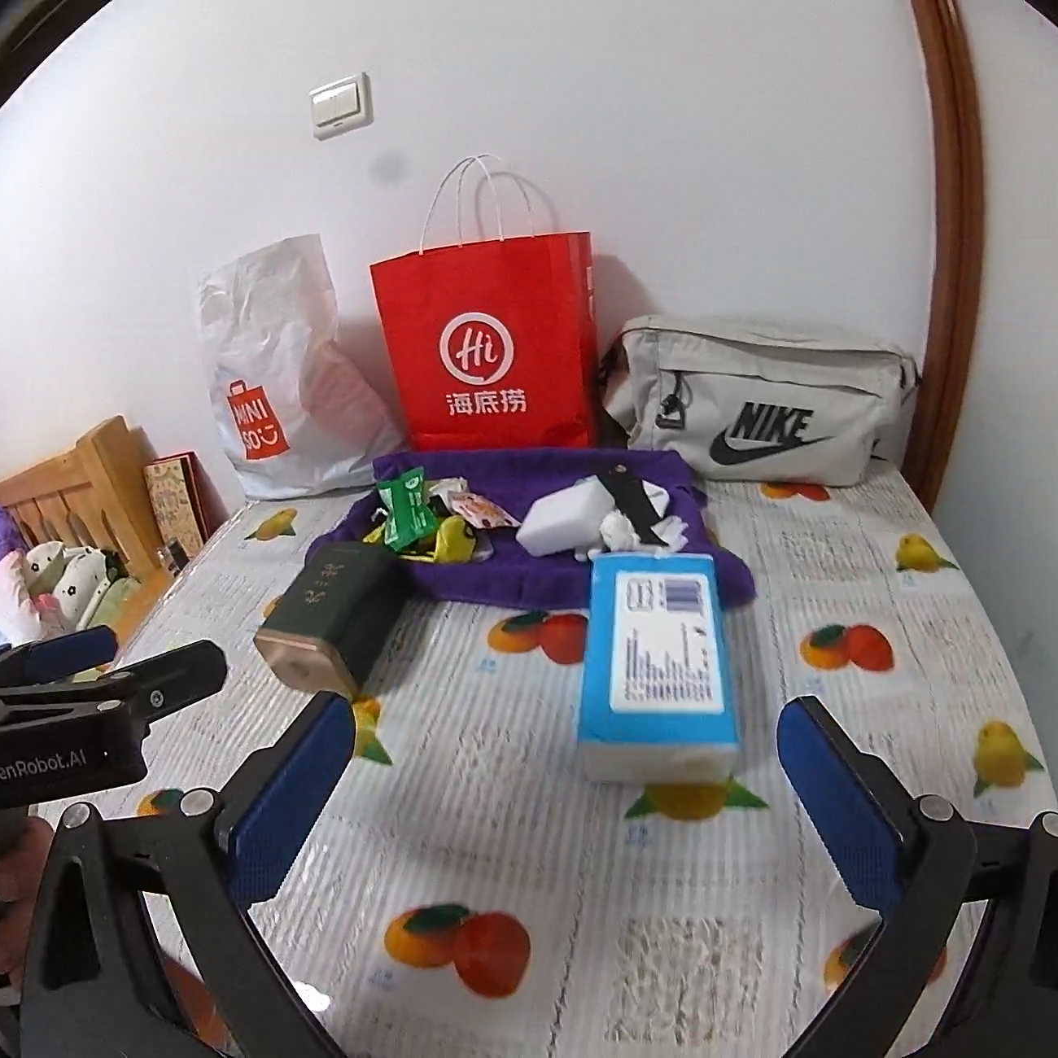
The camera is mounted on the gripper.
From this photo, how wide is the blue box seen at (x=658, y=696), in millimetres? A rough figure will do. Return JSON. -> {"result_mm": 86}
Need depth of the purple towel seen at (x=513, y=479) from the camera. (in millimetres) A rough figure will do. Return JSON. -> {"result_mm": 575}
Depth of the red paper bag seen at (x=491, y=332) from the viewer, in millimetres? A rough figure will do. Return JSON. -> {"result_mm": 499}
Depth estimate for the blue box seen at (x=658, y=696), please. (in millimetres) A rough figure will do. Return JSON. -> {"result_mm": 273}
